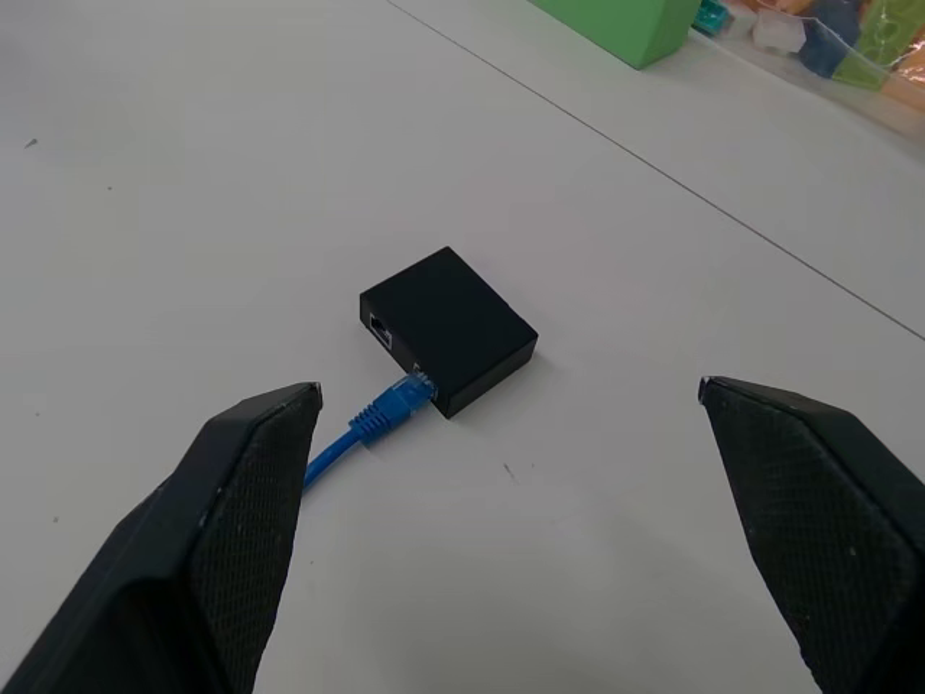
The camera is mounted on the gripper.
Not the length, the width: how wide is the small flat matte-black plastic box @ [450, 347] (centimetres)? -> 5.3 centimetres
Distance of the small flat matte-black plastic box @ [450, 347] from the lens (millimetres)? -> 194 millimetres
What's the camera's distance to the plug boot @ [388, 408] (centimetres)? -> 18.5 centimetres
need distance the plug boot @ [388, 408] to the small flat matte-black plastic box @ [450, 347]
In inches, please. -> 1.2 inches
